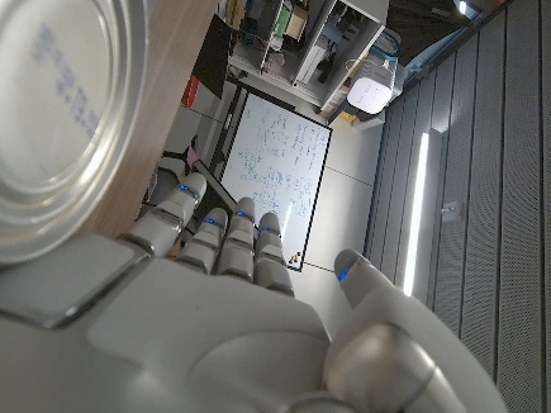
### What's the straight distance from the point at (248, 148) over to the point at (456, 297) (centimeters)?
Just about 168.2 centimeters.

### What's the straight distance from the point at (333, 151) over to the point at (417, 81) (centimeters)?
Just about 96.3 centimeters.

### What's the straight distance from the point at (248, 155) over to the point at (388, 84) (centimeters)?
Just about 115.3 centimeters.

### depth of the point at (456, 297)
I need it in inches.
Maybe 61.4 inches.

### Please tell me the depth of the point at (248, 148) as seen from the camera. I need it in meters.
2.227 meters from the camera.

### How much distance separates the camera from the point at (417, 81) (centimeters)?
Close to 255.4 centimeters.

